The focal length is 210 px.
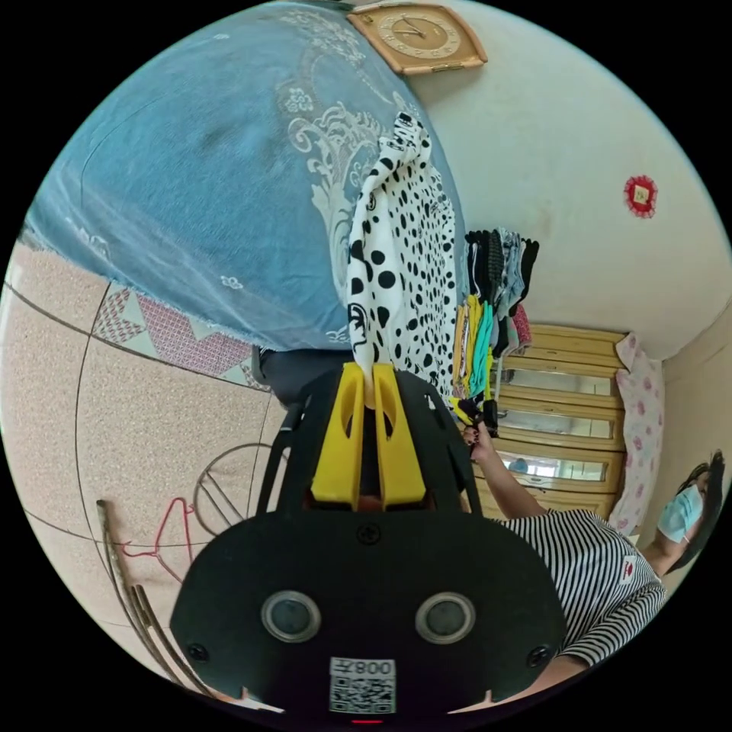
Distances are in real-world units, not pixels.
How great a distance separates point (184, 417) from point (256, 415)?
1.026 feet

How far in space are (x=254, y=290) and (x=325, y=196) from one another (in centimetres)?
13.9

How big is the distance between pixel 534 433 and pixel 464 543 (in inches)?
97.21

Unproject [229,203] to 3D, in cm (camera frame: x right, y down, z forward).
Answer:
(-11.8, -14.2, 12.1)

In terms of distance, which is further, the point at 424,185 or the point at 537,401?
the point at 537,401

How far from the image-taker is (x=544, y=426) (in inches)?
68.47

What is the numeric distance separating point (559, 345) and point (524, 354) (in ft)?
1.48

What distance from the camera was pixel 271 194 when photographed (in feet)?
0.48

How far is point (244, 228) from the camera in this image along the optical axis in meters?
0.15

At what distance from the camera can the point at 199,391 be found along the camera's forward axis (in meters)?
0.62

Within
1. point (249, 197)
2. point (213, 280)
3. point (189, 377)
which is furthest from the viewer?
point (189, 377)

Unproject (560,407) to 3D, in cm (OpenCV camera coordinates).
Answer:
(198.3, 35.8, 167.6)

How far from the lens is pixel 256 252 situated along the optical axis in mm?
169

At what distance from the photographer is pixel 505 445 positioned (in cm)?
189.0

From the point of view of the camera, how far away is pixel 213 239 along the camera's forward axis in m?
0.14

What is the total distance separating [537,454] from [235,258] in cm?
259.6

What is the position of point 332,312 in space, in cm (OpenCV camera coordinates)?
(-4.9, -8.0, 27.3)

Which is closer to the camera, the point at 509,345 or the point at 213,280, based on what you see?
the point at 213,280

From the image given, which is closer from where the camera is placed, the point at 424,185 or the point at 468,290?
the point at 424,185

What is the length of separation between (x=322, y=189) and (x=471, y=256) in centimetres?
123.9

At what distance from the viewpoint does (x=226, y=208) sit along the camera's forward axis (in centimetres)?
12.2

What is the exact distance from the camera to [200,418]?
633mm

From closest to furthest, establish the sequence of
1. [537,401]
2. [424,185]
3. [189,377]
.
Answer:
[424,185]
[189,377]
[537,401]
